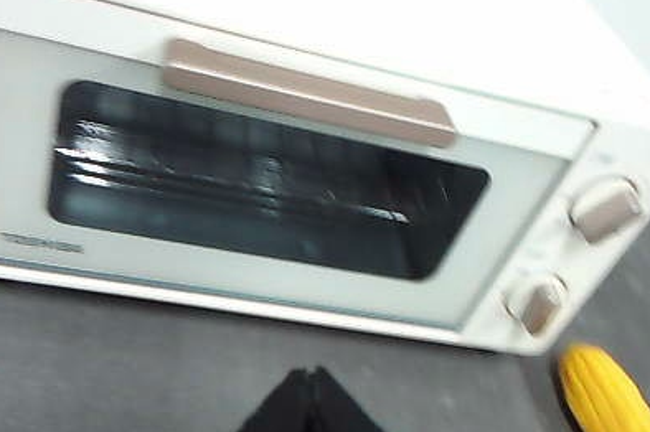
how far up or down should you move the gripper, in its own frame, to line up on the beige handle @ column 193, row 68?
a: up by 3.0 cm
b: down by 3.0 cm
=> a: up by 3.0 cm
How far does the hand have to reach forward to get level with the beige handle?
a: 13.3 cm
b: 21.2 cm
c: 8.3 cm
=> b: 21.2 cm
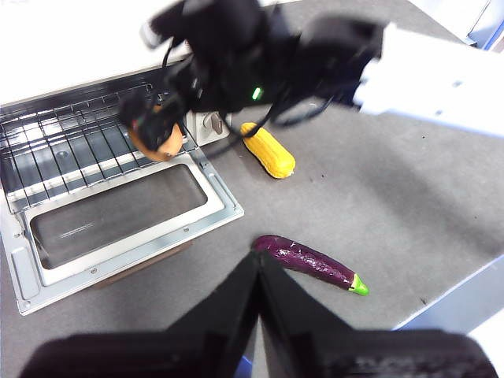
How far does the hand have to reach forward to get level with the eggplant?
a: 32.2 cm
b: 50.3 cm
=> a: 32.2 cm
